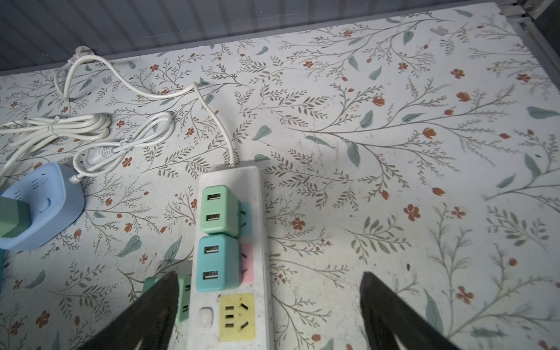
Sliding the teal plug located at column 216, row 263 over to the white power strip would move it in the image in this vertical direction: up.
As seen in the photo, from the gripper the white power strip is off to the left.
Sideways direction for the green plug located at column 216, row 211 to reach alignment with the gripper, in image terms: right.
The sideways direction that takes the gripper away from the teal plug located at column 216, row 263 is right.
